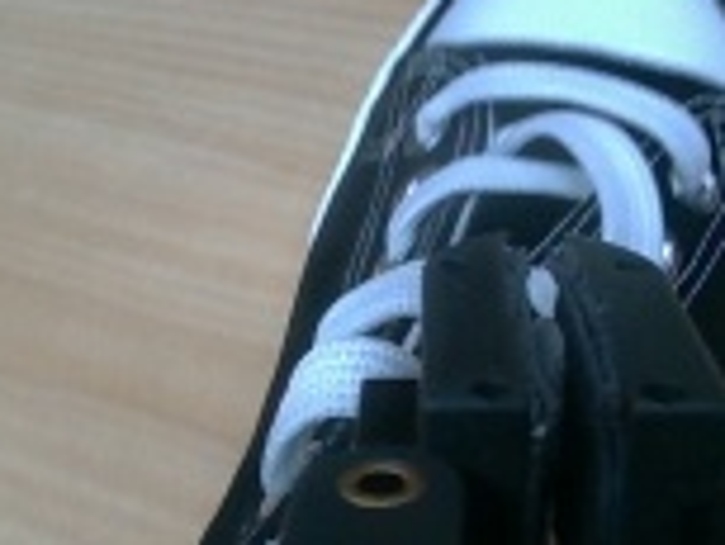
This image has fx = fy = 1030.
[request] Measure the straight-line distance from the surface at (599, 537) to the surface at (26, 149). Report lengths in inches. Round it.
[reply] 8 inches
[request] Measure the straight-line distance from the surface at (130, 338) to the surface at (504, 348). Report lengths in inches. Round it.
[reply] 6 inches
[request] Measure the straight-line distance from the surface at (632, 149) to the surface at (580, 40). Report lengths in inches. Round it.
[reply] 1 inch
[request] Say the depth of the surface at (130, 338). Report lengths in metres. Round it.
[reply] 0.21 metres
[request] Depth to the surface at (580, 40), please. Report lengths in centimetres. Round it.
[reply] 17 centimetres
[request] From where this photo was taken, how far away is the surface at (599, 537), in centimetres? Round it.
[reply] 8 centimetres
